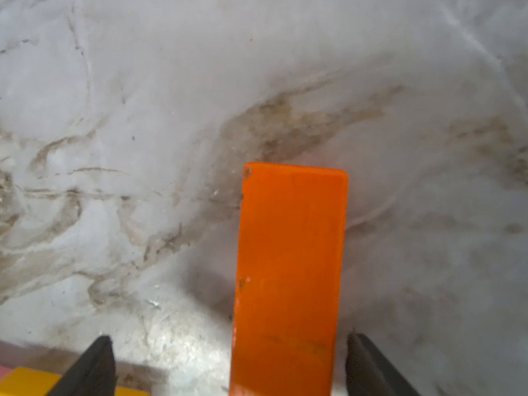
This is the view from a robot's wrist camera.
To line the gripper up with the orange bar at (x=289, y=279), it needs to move 1.5 centimetres right.
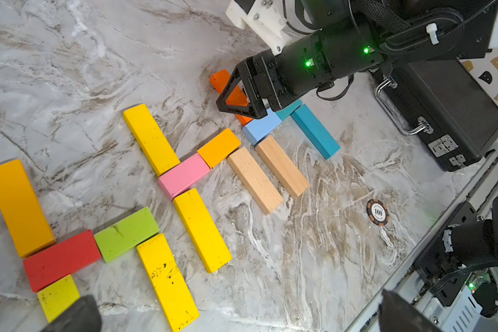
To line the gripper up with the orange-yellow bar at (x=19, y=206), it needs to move 21.5 centimetres left.
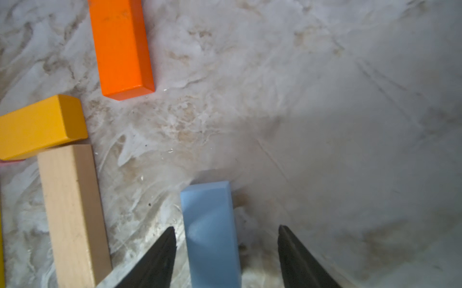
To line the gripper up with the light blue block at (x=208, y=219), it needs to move 1.1 centimetres left.
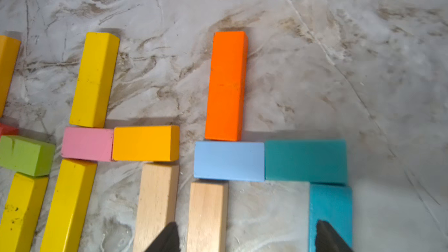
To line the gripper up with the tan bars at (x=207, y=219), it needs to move 3.4 centimetres left.
